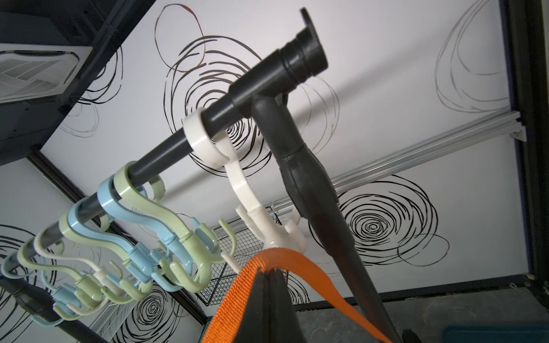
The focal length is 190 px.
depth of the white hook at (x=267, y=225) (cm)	15.8
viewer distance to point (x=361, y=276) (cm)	17.2
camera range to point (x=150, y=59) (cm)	44.7
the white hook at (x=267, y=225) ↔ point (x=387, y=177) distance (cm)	42.8
